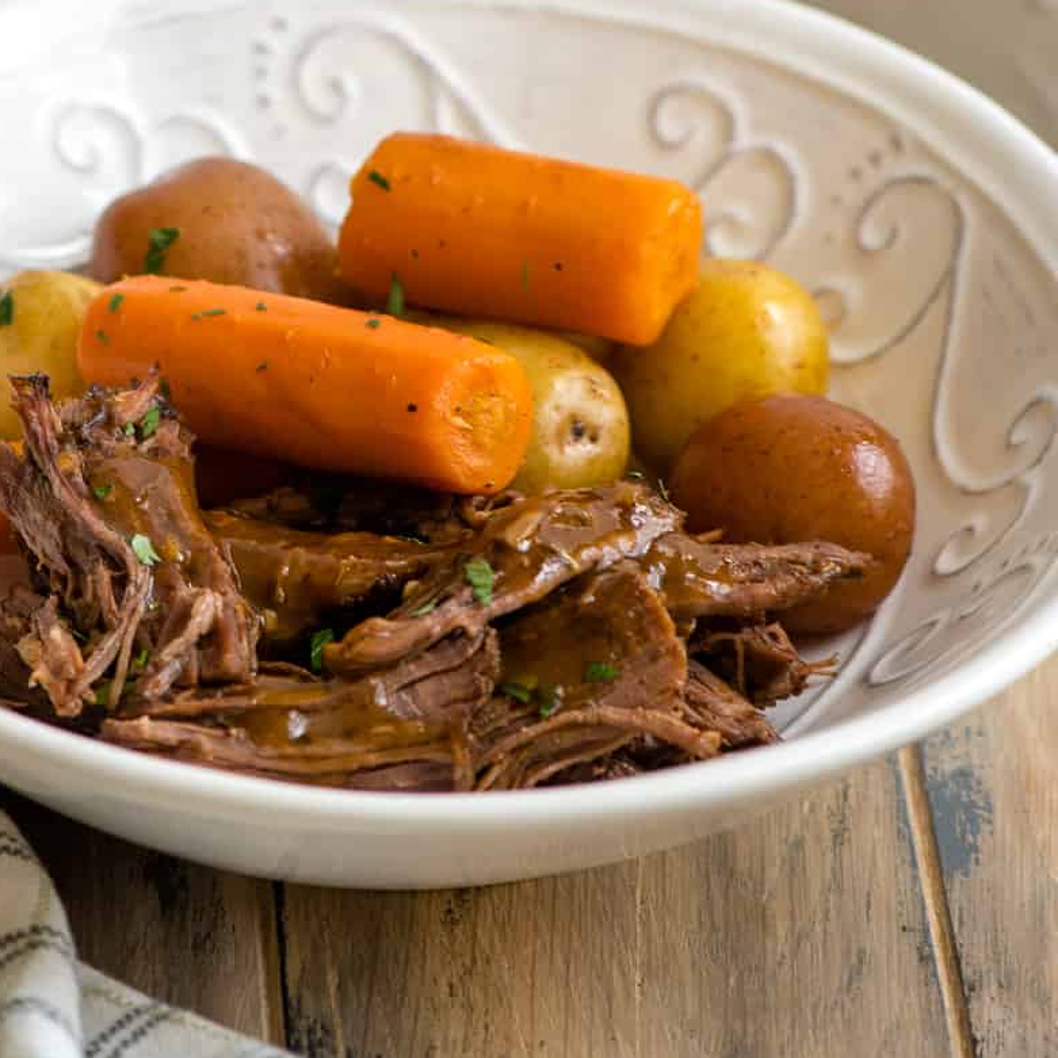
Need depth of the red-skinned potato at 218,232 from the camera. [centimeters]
60.0 cm
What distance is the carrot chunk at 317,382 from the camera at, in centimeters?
56.3 cm
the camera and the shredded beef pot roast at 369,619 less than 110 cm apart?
yes
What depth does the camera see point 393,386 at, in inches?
21.9 in
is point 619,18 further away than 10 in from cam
yes
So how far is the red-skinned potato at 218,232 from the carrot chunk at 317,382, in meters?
0.045 m
